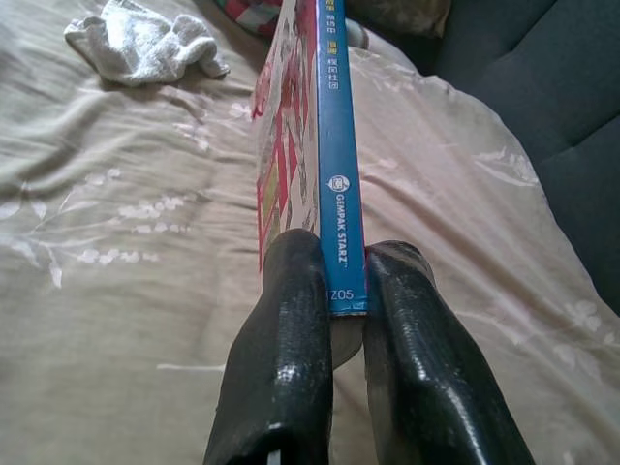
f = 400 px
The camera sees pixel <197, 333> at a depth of fourteen inches.
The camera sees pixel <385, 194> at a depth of seventeen inches.
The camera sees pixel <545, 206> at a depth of twenty-two inches.
